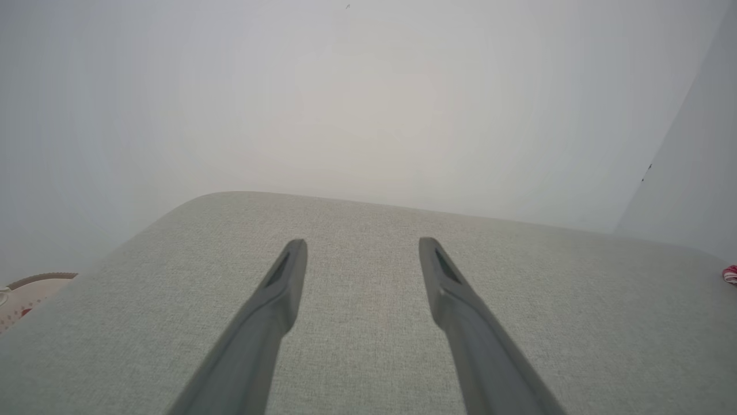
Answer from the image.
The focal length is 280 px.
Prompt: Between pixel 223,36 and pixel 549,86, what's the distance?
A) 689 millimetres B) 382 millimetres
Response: A)

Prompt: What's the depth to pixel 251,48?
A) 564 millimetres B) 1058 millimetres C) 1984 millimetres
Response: A)

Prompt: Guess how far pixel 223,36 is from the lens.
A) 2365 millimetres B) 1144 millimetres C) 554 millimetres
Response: C)

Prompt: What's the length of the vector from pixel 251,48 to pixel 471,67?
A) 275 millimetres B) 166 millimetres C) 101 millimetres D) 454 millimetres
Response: D)

